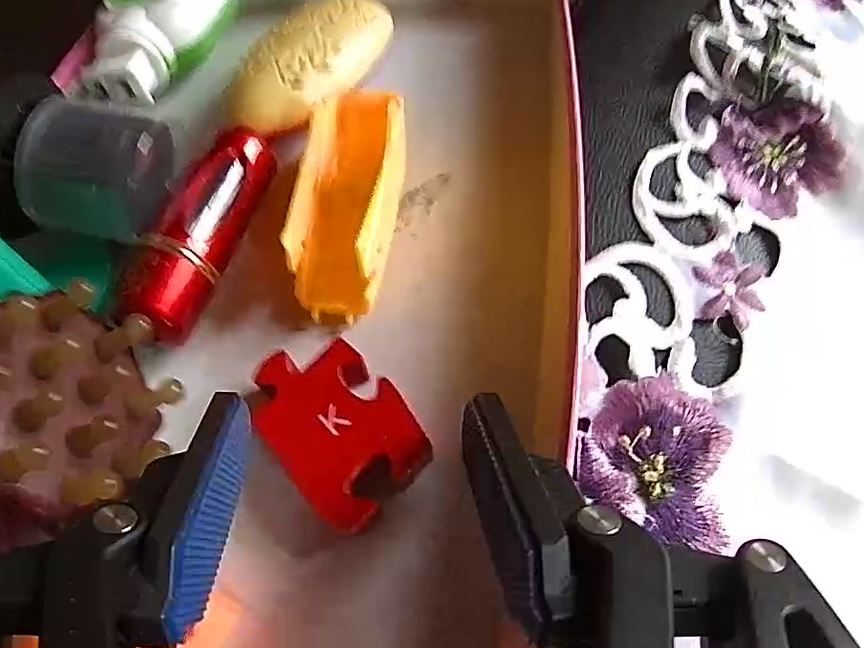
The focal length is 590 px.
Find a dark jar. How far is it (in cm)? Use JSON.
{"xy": [91, 164], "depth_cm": 16.0}
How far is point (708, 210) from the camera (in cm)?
17.2
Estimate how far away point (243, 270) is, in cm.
18.0
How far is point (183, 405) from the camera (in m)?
0.159
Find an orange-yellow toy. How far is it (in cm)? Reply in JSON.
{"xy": [350, 204], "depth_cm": 16.5}
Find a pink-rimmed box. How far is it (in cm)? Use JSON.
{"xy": [564, 154], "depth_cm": 16.1}
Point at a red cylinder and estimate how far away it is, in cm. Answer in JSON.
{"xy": [205, 232], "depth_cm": 16.4}
